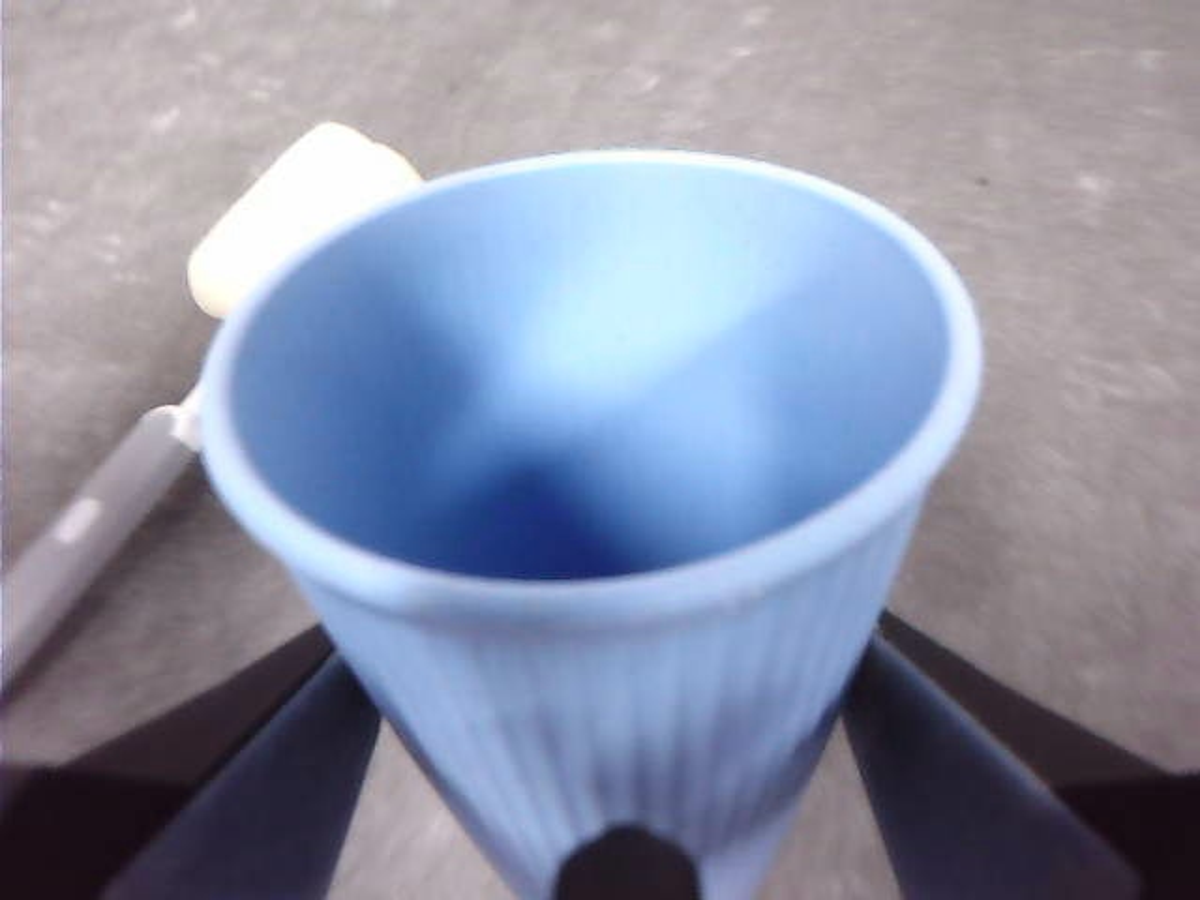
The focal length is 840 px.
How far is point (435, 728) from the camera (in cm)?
7.8
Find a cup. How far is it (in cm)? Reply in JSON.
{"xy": [585, 432], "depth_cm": 13.5}
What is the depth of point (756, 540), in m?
0.134
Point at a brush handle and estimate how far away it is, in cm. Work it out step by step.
Position in the image: (60, 563)
Endpoints: (61, 514), (112, 555)
Size in pixels = √((112 - 61)² + (555 - 514)²) = 65 px
True size ≈ 1.8 cm
Depth = focal length × true size / size in pixels = 840 × 1.8 / 65 = 23.3 cm
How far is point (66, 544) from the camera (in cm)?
24.0
